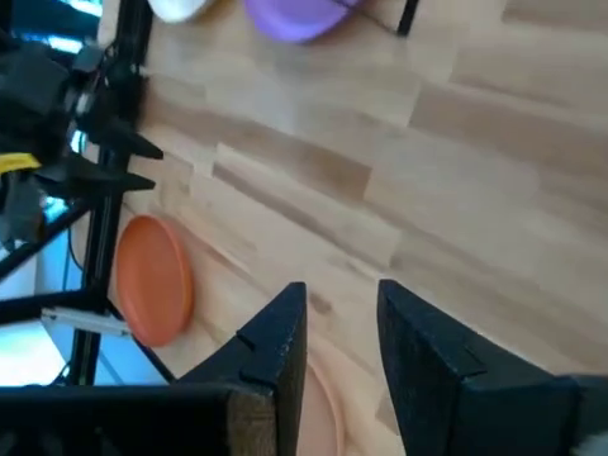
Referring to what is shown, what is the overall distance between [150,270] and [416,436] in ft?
2.030

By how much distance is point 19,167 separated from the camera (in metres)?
0.324

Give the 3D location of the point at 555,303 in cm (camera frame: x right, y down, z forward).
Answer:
(18.1, 5.4, 29.4)

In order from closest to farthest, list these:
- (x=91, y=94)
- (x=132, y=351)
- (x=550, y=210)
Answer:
(x=550, y=210), (x=91, y=94), (x=132, y=351)

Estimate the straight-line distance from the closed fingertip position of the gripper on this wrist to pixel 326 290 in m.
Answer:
0.322

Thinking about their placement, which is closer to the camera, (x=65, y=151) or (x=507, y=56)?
(x=507, y=56)

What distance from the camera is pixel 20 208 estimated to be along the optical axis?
0.311 m

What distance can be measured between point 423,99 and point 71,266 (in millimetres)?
778

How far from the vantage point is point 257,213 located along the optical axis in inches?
19.27

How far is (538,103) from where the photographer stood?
295 mm

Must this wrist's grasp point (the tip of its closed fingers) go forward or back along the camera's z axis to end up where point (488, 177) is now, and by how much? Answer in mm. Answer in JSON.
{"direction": "forward", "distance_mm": 211}

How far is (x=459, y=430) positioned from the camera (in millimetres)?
61

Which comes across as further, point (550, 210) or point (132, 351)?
point (132, 351)

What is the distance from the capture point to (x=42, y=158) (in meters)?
0.330

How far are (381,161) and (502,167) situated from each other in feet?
0.343

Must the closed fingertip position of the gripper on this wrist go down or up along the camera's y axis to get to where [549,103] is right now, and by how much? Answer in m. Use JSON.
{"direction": "up", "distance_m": 0.108}

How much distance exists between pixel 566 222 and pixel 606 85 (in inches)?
3.66

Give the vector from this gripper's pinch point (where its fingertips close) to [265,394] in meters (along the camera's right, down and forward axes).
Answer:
(-0.015, 0.003, -0.056)

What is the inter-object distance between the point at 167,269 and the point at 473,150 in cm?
45.7

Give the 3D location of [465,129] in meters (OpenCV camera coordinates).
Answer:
(0.130, -0.079, 0.329)

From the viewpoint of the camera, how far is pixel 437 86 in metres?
0.342

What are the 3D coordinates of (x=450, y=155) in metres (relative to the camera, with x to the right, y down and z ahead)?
(0.121, -0.060, 0.338)

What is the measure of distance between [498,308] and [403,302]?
26.6 cm

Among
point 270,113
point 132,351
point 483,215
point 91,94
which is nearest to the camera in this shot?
point 483,215

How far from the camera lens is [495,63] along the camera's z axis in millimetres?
312

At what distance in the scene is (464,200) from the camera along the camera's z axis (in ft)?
1.090

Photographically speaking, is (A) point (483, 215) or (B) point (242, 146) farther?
(B) point (242, 146)
